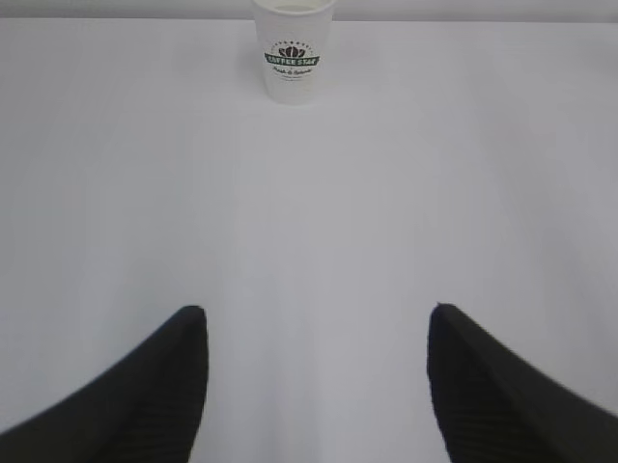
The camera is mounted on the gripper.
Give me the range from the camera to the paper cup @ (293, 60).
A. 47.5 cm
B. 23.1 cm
A
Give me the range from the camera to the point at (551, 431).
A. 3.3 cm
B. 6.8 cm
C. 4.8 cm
B
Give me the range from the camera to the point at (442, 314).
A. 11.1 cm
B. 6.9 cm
A
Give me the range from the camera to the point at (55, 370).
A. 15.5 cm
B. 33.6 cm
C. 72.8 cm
B
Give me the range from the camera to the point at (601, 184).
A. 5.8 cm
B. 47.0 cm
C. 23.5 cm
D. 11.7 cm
B
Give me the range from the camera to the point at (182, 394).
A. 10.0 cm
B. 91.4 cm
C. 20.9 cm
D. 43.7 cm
A
